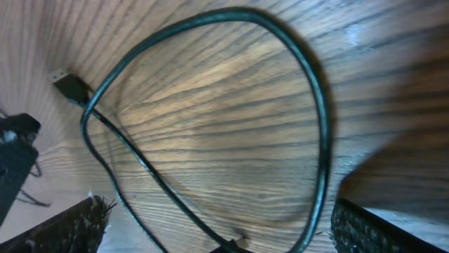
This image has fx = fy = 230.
Horizontally speaking, is the plug seen at (x=71, y=85) right of the tool tip? Write 1 for yes and 0 for no.
0
How far is the plug seen at (x=71, y=85) from where the picture was taken, in millimeters?
Approximately 177 millimeters.
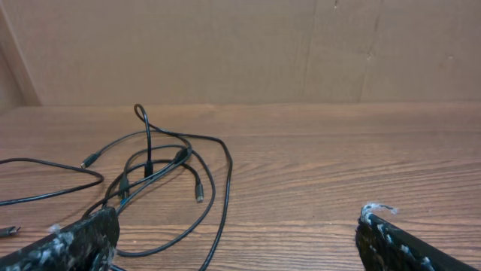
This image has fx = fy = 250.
Horizontally speaking, is the plug seen at (x=91, y=159) right of the tool tip? Write 1 for yes and 0 for no.
0
How far is the plug seen at (x=91, y=159) from where the picture was taken, in millimeters?
Approximately 408 millimeters.
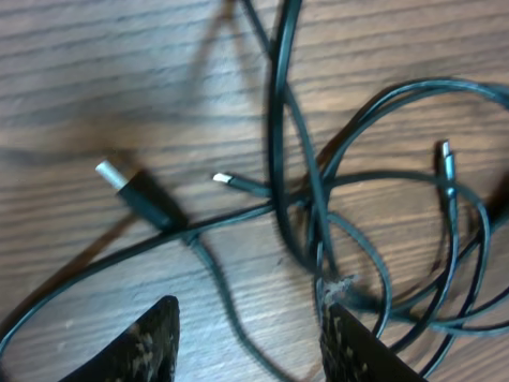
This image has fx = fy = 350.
Horizontally speaking, is the plug seen at (x=151, y=203) right of the tool tip? Write 1 for yes and 0 for no.
0
How far is the plug seen at (x=151, y=203) from where the picture was taken, in millimeters?
Approximately 144 millimeters.
